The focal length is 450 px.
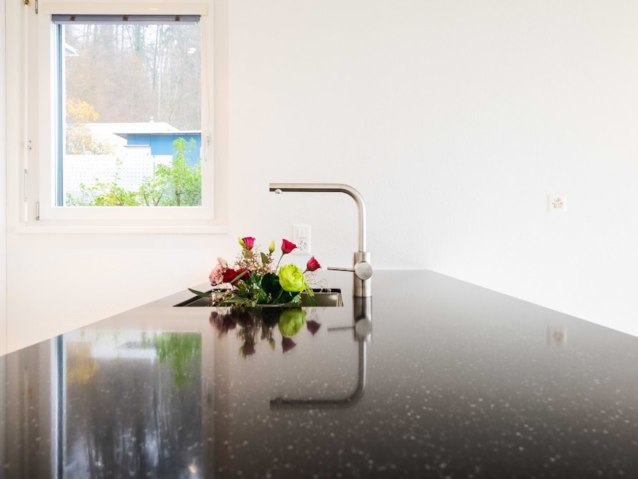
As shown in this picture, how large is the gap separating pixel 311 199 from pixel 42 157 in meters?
1.25

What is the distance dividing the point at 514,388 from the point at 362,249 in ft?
2.70

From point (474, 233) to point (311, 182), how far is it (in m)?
0.76

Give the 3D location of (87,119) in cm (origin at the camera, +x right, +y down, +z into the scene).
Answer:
(-110, -57, 211)

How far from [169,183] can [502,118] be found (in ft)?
5.07

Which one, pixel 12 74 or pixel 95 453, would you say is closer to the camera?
pixel 95 453

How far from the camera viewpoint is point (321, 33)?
1.97m

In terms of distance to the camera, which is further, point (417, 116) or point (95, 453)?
point (417, 116)

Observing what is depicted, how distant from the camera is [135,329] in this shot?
75 cm

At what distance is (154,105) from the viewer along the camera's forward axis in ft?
6.87

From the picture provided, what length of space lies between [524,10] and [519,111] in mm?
447

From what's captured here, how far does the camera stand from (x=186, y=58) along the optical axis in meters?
2.08

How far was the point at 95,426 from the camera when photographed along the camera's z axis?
34cm

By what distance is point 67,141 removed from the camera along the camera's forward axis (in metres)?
2.11

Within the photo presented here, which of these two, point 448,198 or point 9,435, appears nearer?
point 9,435

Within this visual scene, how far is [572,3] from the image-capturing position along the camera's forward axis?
1986 mm

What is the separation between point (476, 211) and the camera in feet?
6.51

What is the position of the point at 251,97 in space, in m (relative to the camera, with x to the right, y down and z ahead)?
(-0.30, -0.63, 1.96)

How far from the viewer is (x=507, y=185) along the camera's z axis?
6.50 feet

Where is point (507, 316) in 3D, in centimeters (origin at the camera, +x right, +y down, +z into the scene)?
(35, 14, 84)

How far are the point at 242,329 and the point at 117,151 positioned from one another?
1.69m
